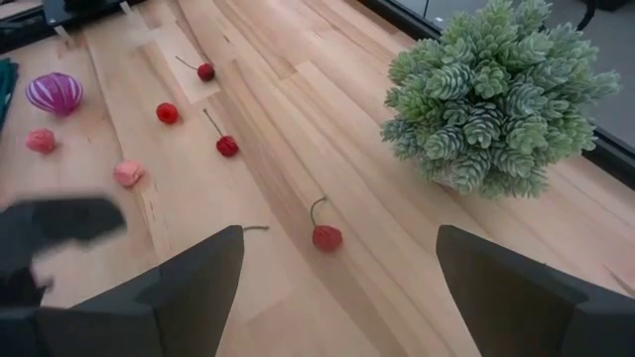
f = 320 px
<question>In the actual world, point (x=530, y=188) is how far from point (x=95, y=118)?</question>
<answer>46.8cm</answer>
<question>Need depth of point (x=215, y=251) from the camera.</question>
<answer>8.3cm</answer>
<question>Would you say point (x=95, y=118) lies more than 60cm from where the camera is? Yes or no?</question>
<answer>No</answer>
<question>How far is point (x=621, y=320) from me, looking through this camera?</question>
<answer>5.0cm</answer>
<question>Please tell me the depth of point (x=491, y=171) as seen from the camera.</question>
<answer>21.4cm</answer>
